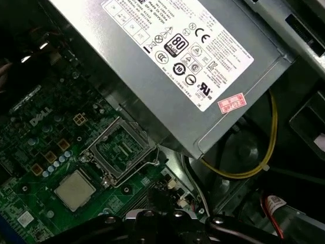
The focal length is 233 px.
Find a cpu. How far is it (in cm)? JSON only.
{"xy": [75, 190], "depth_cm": 24.0}
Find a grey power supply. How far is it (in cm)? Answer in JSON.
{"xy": [157, 50], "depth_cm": 12.3}
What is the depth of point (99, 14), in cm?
12.2
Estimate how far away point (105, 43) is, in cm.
12.1
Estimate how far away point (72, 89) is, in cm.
25.7
